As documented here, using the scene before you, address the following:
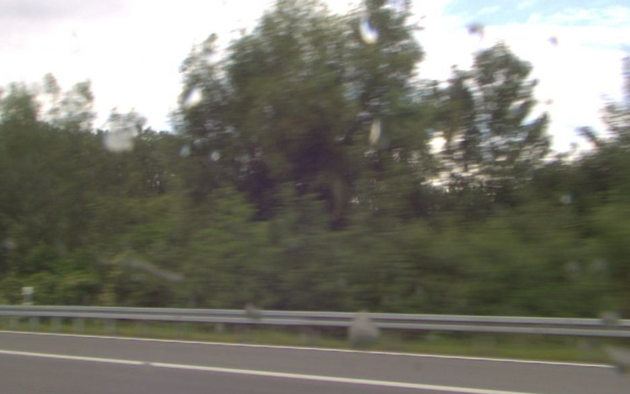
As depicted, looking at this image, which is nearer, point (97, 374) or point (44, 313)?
point (97, 374)

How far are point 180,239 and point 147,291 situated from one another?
2721mm

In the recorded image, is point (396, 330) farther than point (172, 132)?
No

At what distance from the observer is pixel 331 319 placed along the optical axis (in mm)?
15048

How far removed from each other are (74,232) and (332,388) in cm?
1936

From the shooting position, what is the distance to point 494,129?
31.4 m

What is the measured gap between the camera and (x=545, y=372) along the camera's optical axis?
10558 mm

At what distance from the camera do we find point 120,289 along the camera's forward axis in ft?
70.4

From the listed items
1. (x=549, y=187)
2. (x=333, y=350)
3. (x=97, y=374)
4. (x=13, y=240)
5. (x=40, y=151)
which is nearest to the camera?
(x=97, y=374)

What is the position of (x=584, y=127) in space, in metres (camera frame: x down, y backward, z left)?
(-2.76, -29.24, -11.35)

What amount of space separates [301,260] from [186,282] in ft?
11.8

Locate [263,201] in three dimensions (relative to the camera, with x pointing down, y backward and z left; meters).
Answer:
(0.23, -32.26, 2.50)

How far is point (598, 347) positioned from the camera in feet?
49.5

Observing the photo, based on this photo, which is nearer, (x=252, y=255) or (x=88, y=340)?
(x=88, y=340)

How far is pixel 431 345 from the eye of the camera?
48.9ft

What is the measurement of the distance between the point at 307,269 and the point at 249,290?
6.35 feet

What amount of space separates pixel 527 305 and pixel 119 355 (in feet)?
30.4

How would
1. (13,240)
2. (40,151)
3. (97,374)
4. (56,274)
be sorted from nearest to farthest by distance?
(97,374) → (56,274) → (13,240) → (40,151)

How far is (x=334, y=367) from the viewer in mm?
11051

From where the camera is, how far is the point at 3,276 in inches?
1005

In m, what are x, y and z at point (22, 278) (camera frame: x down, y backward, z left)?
(2.93, -24.52, 11.12)

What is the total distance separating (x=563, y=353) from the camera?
1310 centimetres

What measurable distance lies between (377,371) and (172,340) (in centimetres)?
721
